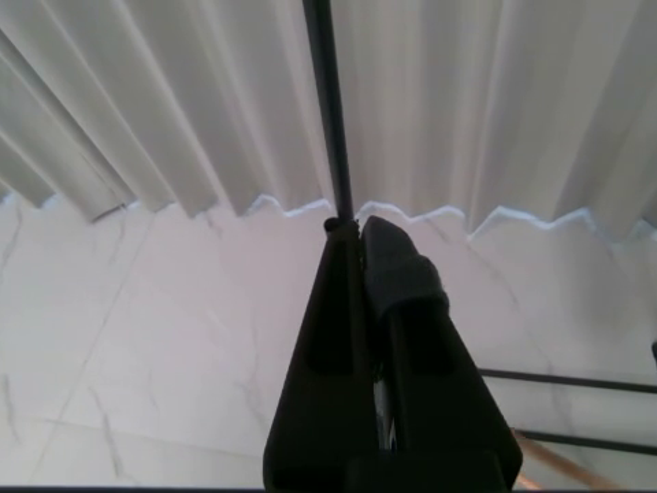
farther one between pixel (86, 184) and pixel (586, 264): pixel (86, 184)
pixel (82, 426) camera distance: 4.1 ft
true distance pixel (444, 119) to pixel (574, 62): 1.1 ft
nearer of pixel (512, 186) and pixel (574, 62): pixel (574, 62)
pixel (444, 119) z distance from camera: 3.9 ft
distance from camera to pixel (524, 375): 3.8 ft
